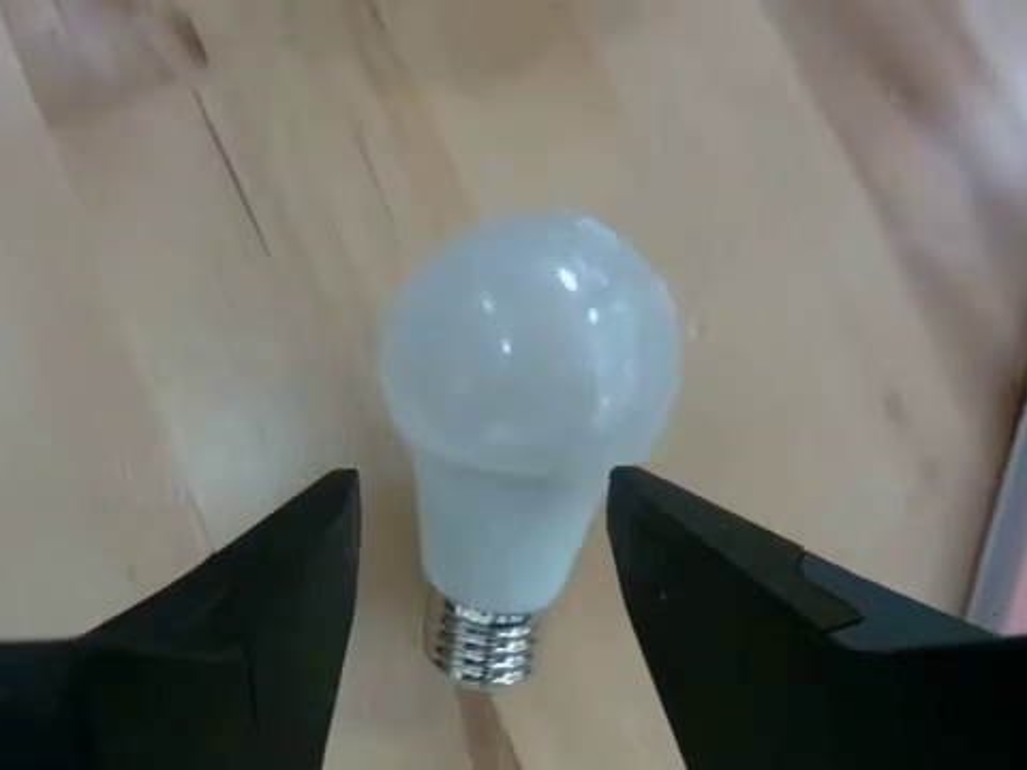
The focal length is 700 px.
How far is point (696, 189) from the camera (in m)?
0.173
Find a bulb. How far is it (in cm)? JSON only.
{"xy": [499, 392], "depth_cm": 14.8}
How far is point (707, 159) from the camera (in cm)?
17.4
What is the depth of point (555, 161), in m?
0.175
